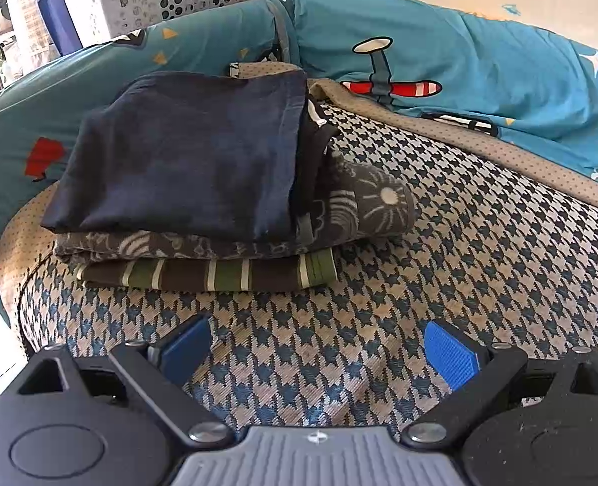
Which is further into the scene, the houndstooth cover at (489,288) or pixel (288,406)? the houndstooth cover at (489,288)
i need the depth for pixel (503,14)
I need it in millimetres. about 423 mm
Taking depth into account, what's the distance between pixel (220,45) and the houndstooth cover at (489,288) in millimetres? about 485 mm
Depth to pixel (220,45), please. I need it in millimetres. about 499 mm
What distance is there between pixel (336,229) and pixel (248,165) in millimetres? about 87 mm
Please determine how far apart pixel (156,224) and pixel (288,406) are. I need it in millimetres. about 160 mm
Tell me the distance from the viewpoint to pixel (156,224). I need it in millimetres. about 265 mm
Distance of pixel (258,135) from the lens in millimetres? about 306 mm
